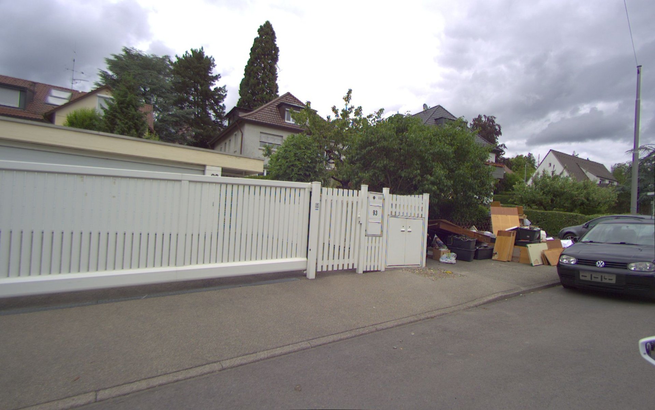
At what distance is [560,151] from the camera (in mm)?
61220

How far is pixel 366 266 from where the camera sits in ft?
22.8

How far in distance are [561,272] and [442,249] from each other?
2.90m

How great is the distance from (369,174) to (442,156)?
6.56 ft

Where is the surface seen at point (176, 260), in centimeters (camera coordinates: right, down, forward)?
(-230, 76, 502)

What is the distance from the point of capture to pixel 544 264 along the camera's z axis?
8.93m

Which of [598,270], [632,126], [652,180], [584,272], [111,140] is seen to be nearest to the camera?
[598,270]

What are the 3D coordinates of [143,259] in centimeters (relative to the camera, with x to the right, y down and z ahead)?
(-265, 70, 476)

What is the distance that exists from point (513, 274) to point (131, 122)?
697 inches

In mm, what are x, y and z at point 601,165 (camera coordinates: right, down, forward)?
(54519, -8026, 67516)

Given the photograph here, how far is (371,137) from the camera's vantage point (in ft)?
27.7

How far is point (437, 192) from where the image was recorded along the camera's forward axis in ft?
30.4

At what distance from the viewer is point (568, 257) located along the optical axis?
6516 mm

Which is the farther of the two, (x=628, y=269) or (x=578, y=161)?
(x=578, y=161)

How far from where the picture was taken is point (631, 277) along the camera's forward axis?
18.7ft

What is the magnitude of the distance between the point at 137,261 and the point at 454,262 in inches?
274

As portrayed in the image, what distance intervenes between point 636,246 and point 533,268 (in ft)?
7.91

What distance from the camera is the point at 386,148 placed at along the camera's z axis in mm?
8885

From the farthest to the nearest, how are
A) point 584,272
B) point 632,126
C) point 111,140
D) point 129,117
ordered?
point 632,126
point 129,117
point 111,140
point 584,272

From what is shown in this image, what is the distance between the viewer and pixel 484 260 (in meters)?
9.28

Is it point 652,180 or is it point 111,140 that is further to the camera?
point 652,180

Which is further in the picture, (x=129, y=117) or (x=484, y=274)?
(x=129, y=117)

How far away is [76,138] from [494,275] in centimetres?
1111
